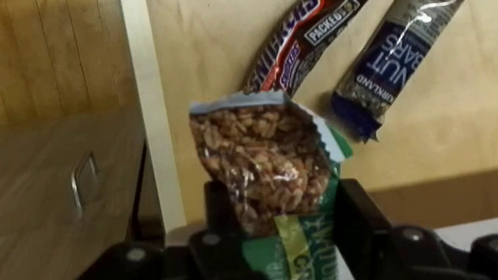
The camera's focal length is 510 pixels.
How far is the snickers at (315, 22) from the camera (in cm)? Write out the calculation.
Physical size ~ 3.6 cm
Edge pixels: (292, 4), (335, 38)
Size in the image = sqrt((335 - 292)**2 + (38 - 4)**2) = 55 px
Distance from the camera = focal length * physical size / size in the image = 510 * 3.6 / 55 = 33.4 cm
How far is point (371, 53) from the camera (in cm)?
33.9
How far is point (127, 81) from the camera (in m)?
1.028
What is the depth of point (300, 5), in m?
0.327
